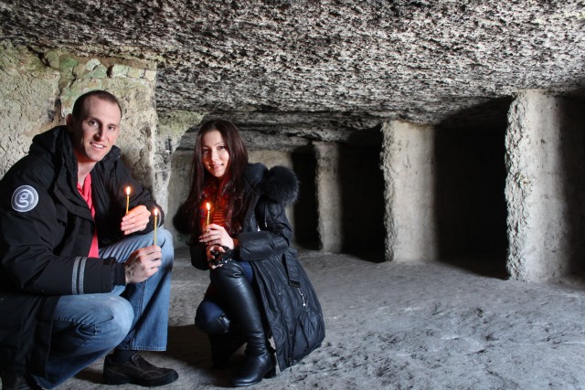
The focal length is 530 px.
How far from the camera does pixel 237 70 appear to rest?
12.2 feet

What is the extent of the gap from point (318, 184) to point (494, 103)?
9.22 feet

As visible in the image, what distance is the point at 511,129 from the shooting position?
4.59 m

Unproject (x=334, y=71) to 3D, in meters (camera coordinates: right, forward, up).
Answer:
(0.30, 3.79, 0.89)

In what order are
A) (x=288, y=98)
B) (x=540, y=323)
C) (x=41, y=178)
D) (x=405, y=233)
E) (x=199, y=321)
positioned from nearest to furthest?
1. (x=41, y=178)
2. (x=199, y=321)
3. (x=540, y=323)
4. (x=288, y=98)
5. (x=405, y=233)

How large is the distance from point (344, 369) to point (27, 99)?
2325 mm

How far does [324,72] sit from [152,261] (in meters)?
2.38

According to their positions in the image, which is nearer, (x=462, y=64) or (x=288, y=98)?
(x=462, y=64)

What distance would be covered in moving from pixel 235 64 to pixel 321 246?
3924 millimetres

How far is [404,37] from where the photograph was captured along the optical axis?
3.11 meters

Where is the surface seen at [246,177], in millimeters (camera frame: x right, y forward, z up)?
(-210, 2395, 79)

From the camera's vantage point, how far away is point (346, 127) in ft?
19.9

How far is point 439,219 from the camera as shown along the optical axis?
5.99 m

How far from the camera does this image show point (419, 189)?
5.91 metres

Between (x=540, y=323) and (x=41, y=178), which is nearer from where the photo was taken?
(x=41, y=178)

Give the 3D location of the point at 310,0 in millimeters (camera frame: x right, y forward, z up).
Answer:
(87, 2568, 949)

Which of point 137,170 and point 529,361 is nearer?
point 529,361

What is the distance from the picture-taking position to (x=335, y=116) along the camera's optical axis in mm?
5504

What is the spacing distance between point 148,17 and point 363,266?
12.2 ft

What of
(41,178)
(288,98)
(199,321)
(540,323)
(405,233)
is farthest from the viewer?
(405,233)

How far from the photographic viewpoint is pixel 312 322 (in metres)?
2.36

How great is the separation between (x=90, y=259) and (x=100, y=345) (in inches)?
12.2

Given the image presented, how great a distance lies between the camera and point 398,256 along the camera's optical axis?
19.0 feet
